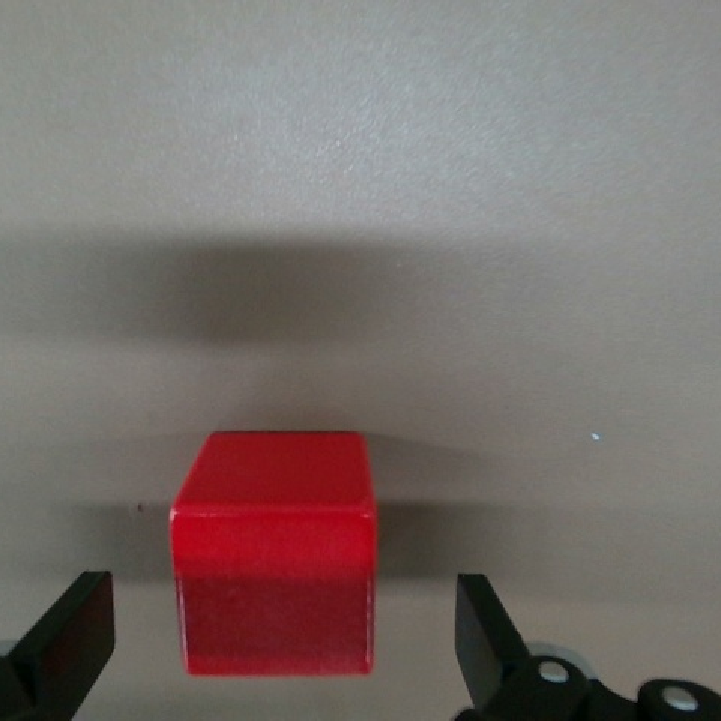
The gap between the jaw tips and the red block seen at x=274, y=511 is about 1.5 inches.
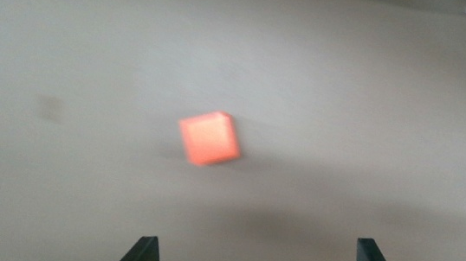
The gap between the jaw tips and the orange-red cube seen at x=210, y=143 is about 8.7 inches.
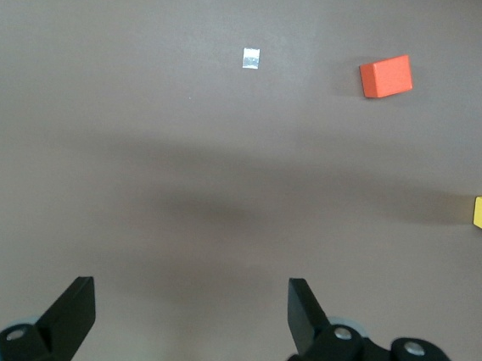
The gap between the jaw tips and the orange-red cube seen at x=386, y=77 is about 16.9 inches.
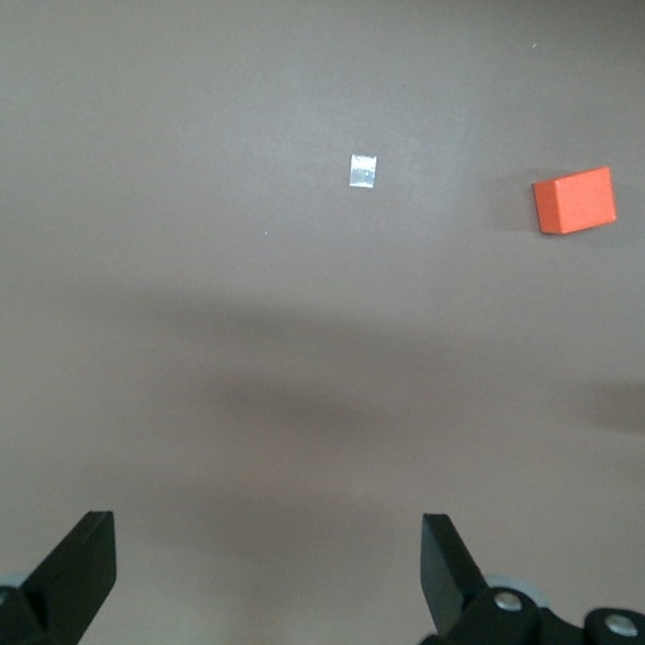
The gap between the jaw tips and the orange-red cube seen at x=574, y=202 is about 16.9 inches.
